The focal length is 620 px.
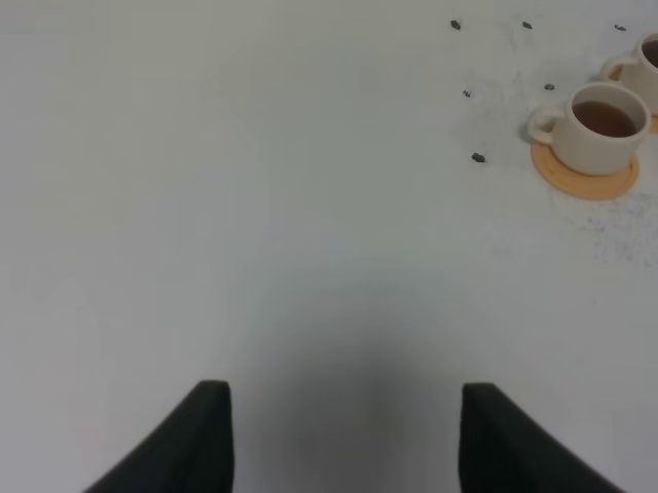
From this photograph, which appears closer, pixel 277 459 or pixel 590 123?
pixel 277 459

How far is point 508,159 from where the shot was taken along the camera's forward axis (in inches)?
17.27

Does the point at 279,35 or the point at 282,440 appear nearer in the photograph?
the point at 282,440

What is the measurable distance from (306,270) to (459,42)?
9.65 inches

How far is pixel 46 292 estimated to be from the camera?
1.183 feet

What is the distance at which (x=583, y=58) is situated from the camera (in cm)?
50.2

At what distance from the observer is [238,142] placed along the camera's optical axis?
0.43 metres

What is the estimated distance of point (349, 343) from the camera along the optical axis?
0.36m

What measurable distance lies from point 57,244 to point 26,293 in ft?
0.11

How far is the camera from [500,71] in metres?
0.49

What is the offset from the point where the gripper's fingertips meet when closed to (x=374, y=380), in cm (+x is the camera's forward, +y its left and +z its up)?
(22.3, -1.9, -4.2)

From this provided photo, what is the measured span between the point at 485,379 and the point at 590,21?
1.129ft

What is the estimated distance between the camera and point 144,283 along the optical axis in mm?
368

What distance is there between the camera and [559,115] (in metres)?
0.42

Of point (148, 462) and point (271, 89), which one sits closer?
point (148, 462)

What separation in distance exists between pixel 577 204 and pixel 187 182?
260mm

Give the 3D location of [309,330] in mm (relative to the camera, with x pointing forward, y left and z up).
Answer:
(360, 14, -46)

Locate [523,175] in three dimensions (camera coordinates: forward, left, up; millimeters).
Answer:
(432, -130, 52)

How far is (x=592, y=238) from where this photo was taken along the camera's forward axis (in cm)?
40.7

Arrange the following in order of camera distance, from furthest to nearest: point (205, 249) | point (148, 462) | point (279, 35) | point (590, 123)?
point (279, 35) → point (590, 123) → point (205, 249) → point (148, 462)

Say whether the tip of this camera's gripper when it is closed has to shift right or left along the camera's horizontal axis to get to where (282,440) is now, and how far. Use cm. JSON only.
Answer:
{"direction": "left", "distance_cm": 3.1}

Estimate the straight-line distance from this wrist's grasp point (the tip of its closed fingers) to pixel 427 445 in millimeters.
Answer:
223

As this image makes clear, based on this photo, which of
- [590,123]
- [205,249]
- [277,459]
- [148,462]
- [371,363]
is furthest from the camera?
[590,123]

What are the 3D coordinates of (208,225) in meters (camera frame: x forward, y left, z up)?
(0.392, 0.080, 0.016)

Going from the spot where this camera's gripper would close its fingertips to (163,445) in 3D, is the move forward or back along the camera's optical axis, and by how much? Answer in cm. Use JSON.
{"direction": "back", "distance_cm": 3.0}

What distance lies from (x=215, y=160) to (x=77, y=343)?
0.483 ft

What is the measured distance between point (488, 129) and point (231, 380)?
25.6 centimetres
